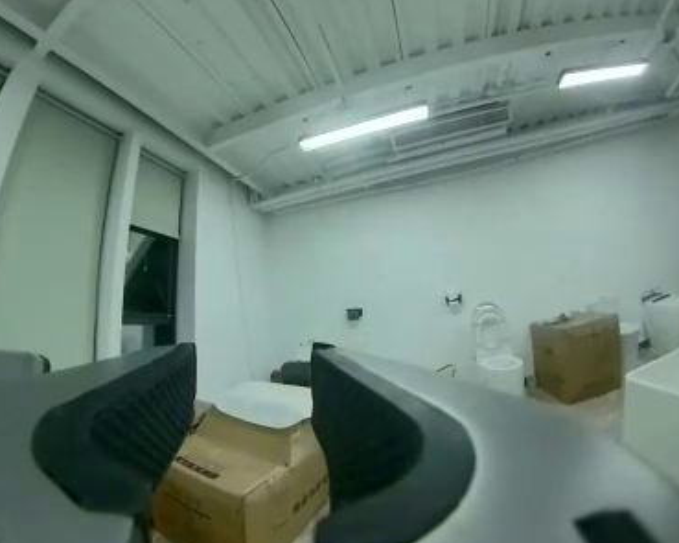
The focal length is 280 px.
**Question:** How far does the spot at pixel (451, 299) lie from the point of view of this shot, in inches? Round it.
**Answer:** 128 inches

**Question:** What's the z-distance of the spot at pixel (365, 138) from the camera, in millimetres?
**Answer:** 2975 millimetres

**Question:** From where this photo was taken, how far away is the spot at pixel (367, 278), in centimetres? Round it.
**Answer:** 354 centimetres

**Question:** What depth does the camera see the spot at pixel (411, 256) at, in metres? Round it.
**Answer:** 3.43 metres

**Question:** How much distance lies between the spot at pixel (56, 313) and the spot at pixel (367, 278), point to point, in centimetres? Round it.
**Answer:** 311 centimetres

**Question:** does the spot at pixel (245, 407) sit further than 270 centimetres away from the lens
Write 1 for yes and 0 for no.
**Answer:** 0

